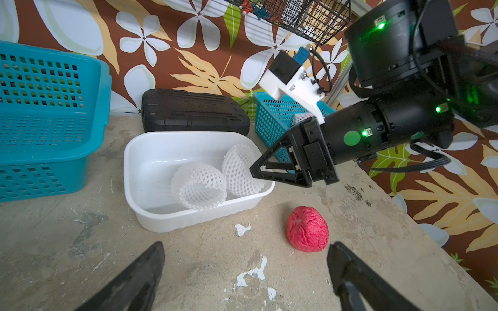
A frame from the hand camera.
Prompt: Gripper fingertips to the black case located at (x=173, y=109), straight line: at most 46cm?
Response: yes

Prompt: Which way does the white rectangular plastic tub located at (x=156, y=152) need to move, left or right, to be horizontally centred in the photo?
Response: right

